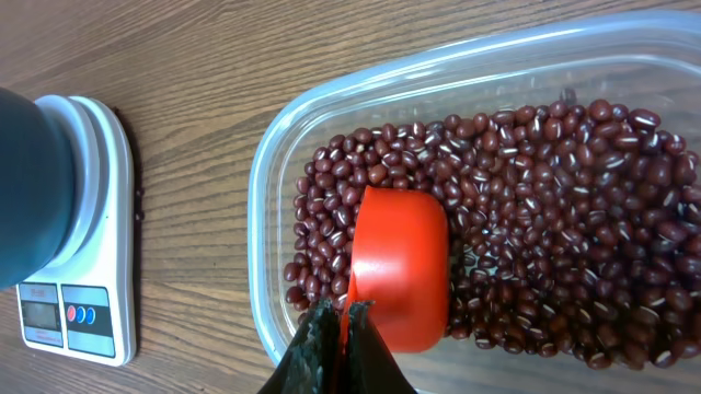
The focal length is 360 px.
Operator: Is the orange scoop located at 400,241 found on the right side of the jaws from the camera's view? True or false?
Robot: true
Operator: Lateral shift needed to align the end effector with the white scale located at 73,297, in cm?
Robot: 22.5 centimetres to the left, approximately.
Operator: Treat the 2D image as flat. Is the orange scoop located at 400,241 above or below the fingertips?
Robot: In the 2D image, the orange scoop located at 400,241 is above the fingertips.
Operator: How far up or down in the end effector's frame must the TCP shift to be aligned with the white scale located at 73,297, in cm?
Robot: It's 12.4 centimetres down.
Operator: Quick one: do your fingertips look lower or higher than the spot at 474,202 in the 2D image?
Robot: In the 2D image, the fingertips appear lower than the spot at 474,202.
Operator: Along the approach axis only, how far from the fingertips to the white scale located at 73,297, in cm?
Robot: Something like 15.4 centimetres.
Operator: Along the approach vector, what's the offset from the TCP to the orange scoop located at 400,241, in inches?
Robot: Estimated 1.2 inches.
